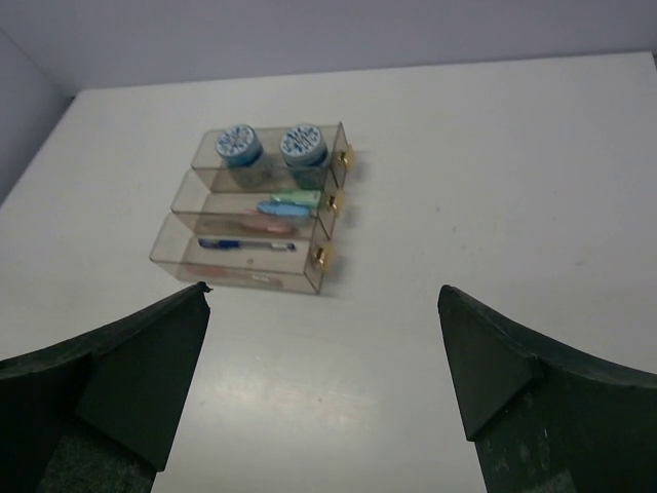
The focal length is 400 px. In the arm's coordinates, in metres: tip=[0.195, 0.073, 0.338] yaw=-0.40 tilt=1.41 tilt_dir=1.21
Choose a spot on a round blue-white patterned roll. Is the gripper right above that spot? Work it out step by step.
Round blue-white patterned roll: at (302, 144)
Spot straight below the gripper: (409, 417)
Error right in the picture ≈ -0.111 m
Error up in the picture ≈ 0.346 m
Picture right, in the arm's axes = (cos(yaw), sin(yaw)) = (cos(-0.40), sin(-0.40)) = (0.921, -0.389)
Picture up, in the arm's axes = (-sin(yaw), cos(yaw)) = (0.389, 0.921)
Move = error right × picture right + error up × picture up = -0.111 × (0.921, -0.389) + 0.346 × (0.389, 0.921) = (0.032, 0.362) m
Goal = tip + move = (0.195, 0.073) + (0.032, 0.362) = (0.227, 0.435) m
Distance to move = √(0.032² + 0.362²) = 0.363 m
Lined up (within 0.02 m)? 0.363 ≥ 0.02, so no
